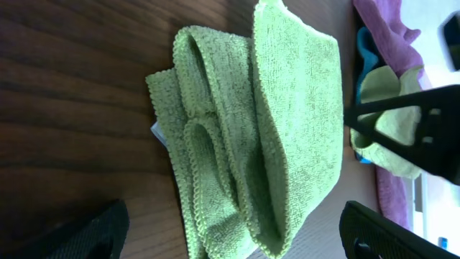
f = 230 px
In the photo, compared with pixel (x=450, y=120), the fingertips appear lower.
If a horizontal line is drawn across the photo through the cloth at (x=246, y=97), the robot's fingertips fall below it.
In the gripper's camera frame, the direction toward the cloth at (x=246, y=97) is up.
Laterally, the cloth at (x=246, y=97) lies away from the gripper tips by 0.3 inches to the right.
